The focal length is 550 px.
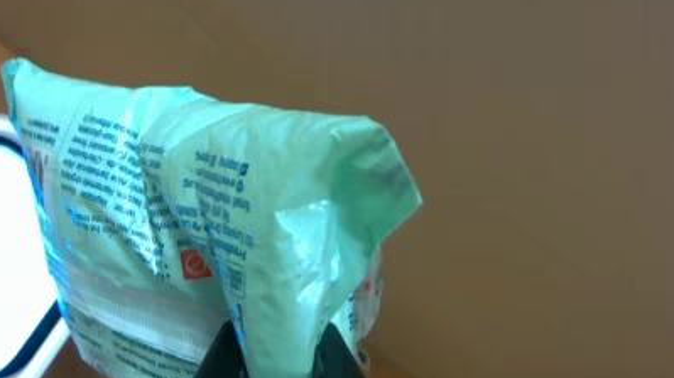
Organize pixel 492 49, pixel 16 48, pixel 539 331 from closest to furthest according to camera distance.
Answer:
pixel 492 49 → pixel 16 48 → pixel 539 331

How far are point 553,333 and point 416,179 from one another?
0.14 meters

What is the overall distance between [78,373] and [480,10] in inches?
10.49

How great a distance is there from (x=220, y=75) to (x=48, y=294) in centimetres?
14.7

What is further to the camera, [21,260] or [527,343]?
[527,343]

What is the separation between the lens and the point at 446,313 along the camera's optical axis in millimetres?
391

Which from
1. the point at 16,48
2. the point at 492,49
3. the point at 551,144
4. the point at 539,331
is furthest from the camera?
the point at 539,331

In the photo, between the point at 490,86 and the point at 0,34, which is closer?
the point at 490,86

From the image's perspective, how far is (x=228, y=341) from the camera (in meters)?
0.08

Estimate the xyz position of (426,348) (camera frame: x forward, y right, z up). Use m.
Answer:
(0.429, 0.066, -0.119)

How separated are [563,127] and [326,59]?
117mm

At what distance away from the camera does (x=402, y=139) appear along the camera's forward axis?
29.7 cm

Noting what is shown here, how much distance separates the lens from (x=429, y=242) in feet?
1.14

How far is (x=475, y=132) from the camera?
28.1cm

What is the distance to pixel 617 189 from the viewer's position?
11.03 inches

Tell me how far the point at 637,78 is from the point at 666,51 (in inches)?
0.60

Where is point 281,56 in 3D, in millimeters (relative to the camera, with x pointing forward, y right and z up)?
(282, -29, 70)

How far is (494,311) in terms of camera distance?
375 millimetres

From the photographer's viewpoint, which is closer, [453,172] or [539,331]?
[453,172]

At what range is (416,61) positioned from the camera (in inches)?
10.34

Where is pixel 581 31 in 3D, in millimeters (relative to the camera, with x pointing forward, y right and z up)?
(231, 100, 65)

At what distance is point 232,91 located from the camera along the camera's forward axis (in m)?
0.31

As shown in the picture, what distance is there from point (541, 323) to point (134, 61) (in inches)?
11.85
